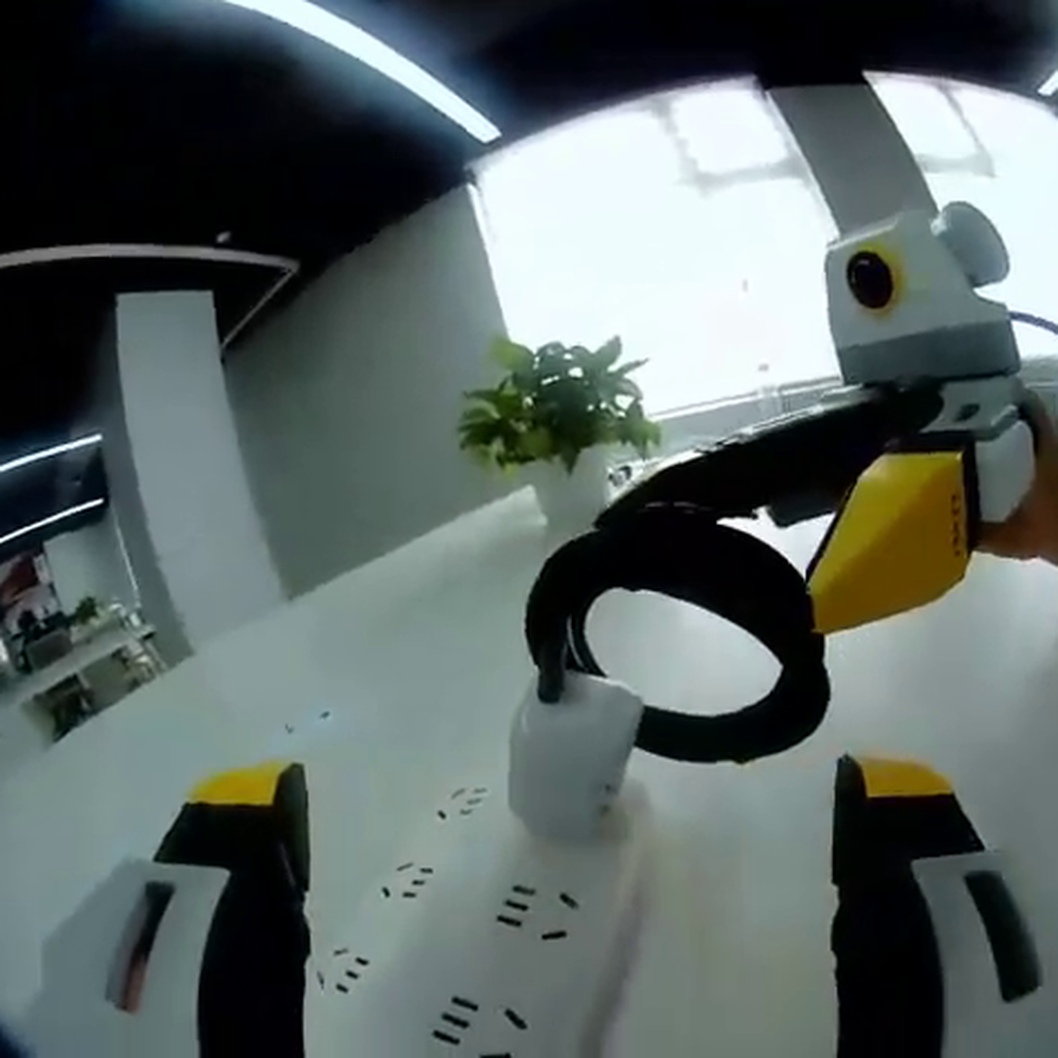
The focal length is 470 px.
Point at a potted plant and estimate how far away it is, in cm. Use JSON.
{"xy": [561, 405], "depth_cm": 77.9}
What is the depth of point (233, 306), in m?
2.494
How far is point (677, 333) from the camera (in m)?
1.985
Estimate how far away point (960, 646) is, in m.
0.193
